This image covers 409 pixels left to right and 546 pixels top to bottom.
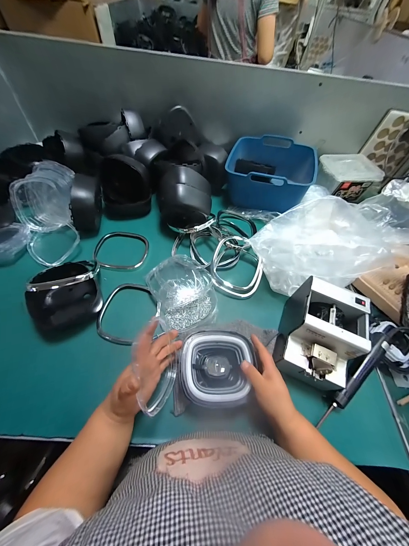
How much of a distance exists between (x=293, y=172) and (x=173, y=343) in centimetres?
83.9

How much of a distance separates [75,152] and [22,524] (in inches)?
33.40

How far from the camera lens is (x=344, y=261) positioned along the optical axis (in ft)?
1.593

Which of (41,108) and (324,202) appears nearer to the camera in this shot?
(324,202)

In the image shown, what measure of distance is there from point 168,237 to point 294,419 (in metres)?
0.560

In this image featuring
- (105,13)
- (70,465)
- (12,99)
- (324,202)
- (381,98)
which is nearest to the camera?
(70,465)

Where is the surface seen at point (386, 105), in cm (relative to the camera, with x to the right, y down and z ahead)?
(84.7, -77.6, 95.4)

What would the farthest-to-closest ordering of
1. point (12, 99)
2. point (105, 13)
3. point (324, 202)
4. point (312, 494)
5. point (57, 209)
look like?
point (105, 13) > point (12, 99) > point (57, 209) > point (324, 202) > point (312, 494)

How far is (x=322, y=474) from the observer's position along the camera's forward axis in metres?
0.217

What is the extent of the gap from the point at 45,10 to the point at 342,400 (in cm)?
246.7

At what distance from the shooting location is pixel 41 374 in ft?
2.812

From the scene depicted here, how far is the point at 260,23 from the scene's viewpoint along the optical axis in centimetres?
110.6

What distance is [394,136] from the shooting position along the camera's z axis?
79.8 cm

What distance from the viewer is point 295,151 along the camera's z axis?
0.815 metres

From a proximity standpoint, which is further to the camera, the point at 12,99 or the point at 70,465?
the point at 12,99

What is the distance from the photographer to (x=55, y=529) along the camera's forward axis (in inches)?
8.64

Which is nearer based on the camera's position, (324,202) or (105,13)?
(324,202)

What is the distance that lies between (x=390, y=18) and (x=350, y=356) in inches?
92.45

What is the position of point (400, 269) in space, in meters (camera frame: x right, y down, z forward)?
(0.578, -0.012, 0.605)

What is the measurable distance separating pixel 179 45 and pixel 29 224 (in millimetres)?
2153

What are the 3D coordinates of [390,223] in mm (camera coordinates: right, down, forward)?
(625, -166, 691)

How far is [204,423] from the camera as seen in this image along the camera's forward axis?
41.5 cm

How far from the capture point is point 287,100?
2.572 ft
